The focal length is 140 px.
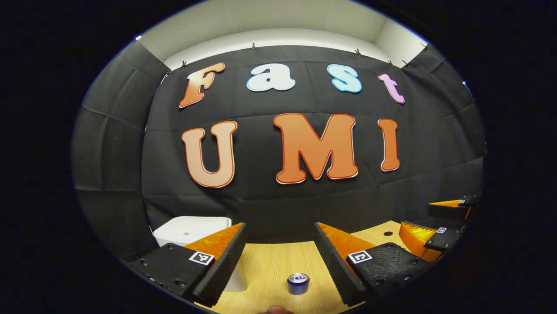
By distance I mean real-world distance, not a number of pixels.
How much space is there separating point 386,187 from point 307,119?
1.854 ft

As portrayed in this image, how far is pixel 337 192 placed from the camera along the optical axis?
1.910 feet

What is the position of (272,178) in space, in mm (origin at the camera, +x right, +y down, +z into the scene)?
(-25, 92, 583)

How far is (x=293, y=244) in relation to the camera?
64.4 cm

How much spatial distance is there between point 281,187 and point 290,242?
1.260 feet

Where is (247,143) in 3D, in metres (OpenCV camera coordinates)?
(-0.129, -0.077, 0.582)

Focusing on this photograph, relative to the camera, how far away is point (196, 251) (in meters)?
0.069

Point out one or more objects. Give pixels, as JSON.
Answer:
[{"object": "upright pop can", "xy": [298, 283]}, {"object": "white bin", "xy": [191, 229]}]

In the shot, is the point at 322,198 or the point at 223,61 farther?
the point at 223,61

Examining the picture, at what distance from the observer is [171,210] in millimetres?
566

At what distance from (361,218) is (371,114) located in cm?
61.8

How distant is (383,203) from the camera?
0.565 meters

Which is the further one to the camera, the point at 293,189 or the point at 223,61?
the point at 223,61

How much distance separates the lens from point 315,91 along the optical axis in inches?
23.47

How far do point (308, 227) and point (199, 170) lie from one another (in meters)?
0.629

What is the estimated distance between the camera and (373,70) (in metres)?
0.569

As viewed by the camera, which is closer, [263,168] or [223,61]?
[263,168]

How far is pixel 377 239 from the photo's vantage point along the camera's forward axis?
0.482 meters
